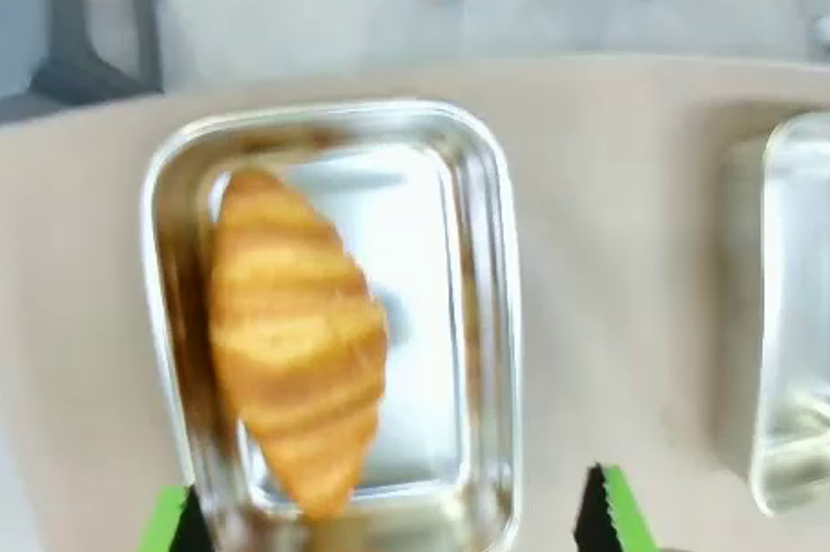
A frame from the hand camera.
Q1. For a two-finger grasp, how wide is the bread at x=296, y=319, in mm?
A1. My estimate is 66 mm.

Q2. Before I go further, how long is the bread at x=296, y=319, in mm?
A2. 127 mm end to end.

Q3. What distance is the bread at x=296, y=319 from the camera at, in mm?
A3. It's roughly 237 mm from the lens.

